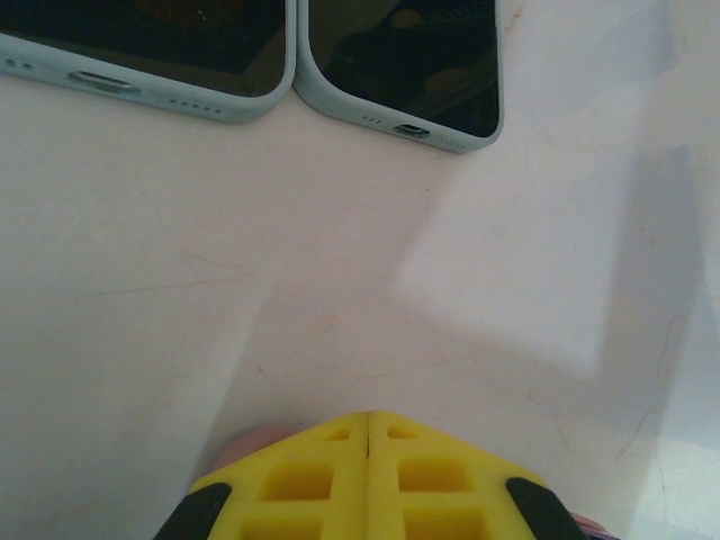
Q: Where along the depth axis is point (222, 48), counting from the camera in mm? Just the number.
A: 91
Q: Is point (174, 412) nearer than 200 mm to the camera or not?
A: yes
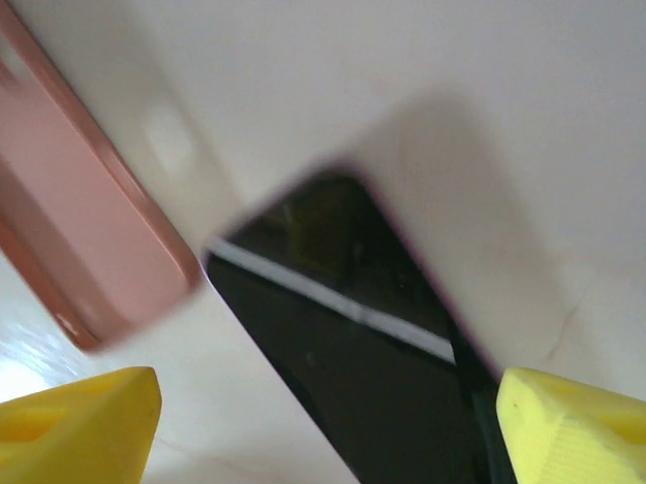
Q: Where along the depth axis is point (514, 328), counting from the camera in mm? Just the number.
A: 138
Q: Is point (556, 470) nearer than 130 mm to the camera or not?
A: yes
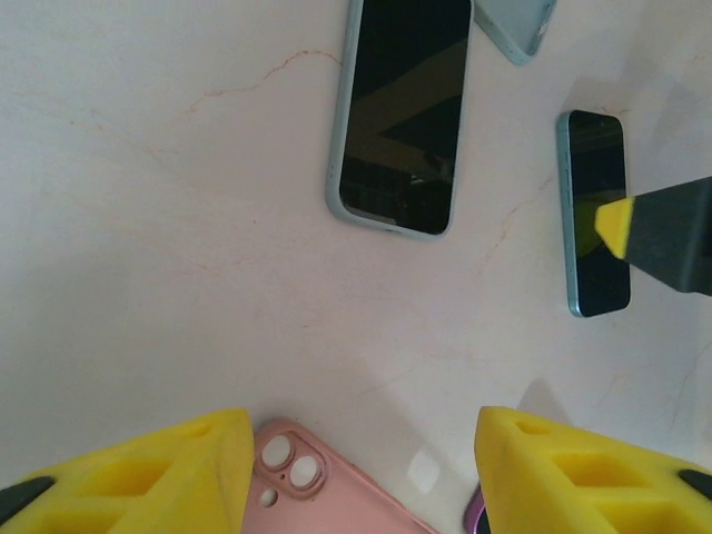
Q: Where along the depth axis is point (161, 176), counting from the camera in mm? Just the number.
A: 171
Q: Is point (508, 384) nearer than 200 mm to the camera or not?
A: no
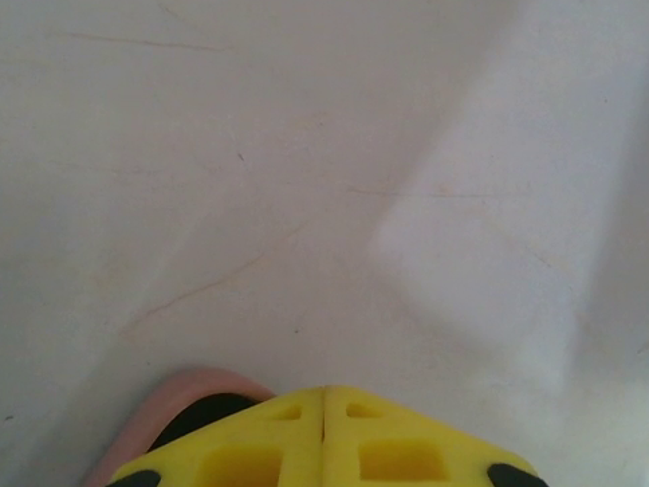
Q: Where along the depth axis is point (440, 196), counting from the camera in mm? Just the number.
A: 131
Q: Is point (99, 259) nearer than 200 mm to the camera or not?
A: yes
